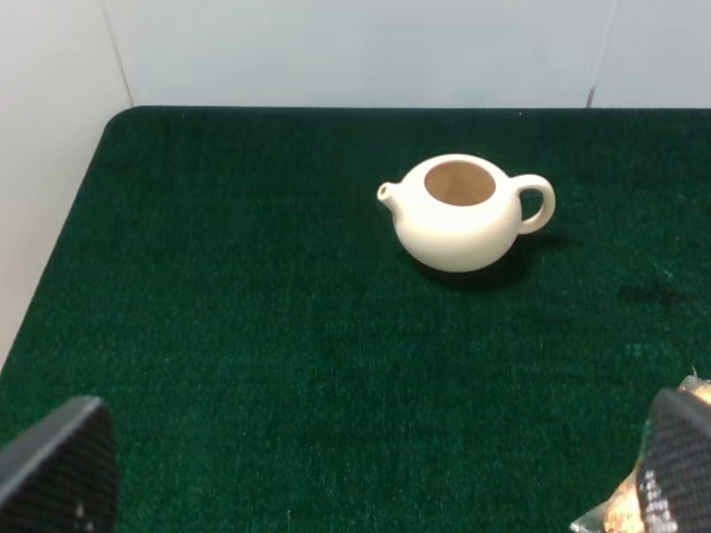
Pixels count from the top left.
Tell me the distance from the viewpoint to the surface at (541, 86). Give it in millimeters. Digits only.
634

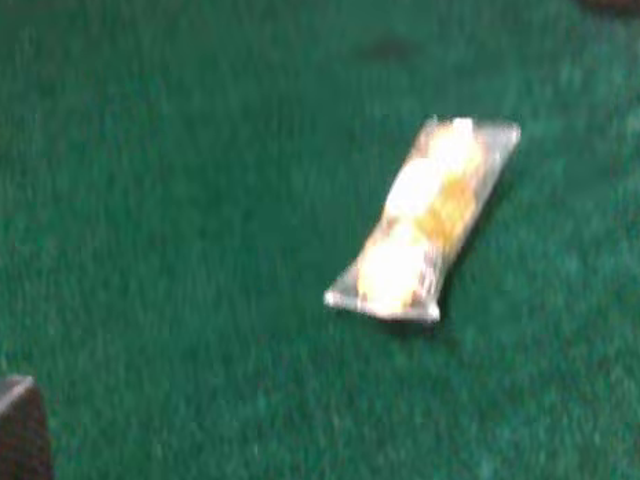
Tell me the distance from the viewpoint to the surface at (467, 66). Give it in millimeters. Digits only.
496

